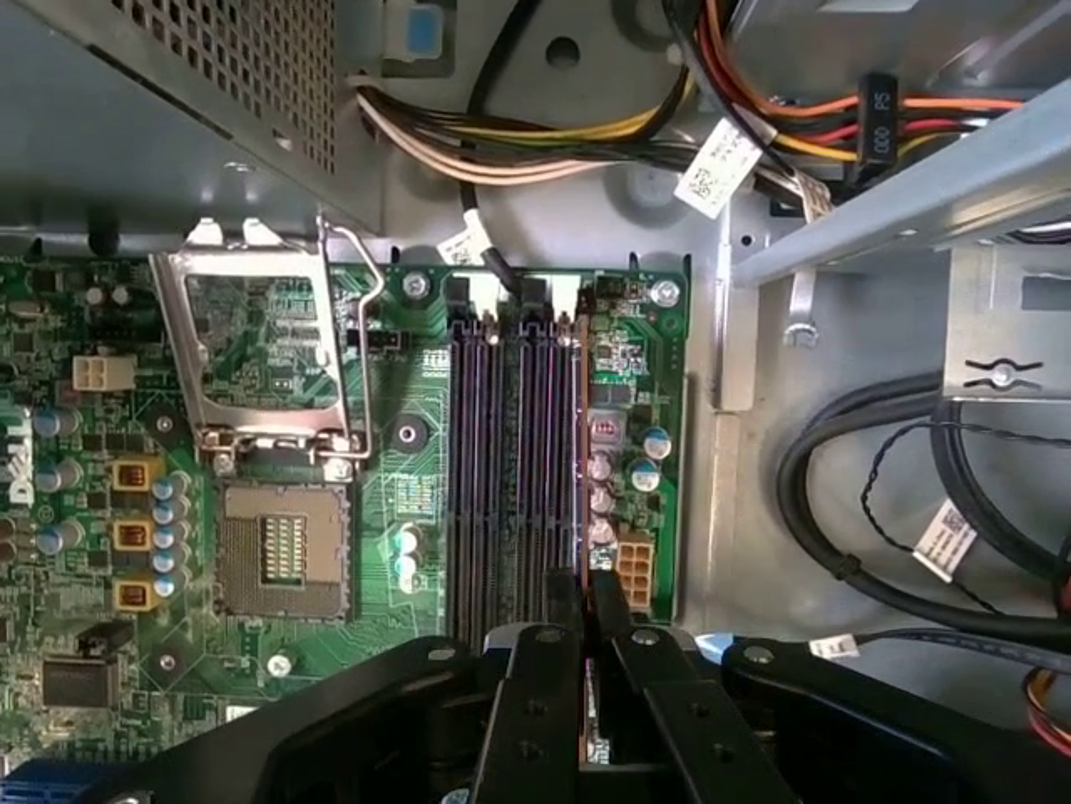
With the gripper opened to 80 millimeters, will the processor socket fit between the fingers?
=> Yes
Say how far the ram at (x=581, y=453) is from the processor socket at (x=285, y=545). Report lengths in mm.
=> 94
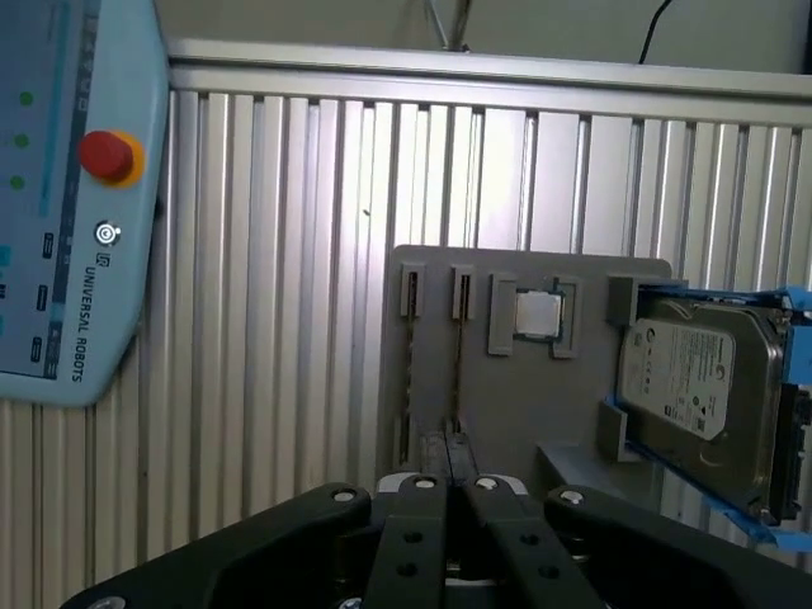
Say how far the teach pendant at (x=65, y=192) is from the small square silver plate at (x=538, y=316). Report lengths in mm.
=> 335
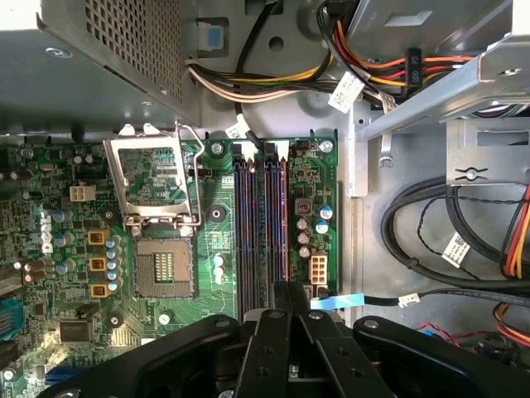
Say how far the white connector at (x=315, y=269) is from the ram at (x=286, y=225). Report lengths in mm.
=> 34
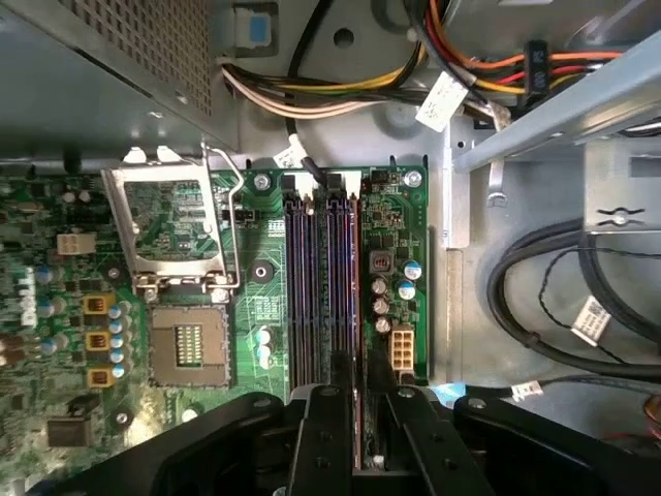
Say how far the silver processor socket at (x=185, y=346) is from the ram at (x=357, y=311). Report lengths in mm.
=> 89
